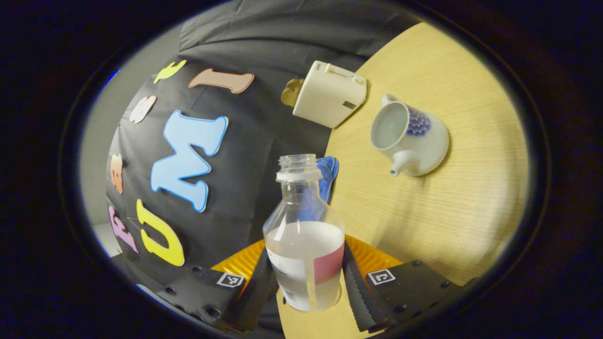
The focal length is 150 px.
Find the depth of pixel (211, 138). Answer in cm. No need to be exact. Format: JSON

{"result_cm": 45}

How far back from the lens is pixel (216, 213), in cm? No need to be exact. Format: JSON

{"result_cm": 45}

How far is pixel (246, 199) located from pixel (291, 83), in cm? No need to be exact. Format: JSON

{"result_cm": 43}

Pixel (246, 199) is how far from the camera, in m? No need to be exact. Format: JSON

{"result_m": 0.48}

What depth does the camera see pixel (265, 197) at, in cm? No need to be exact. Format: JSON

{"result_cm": 49}

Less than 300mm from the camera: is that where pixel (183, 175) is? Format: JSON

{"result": false}

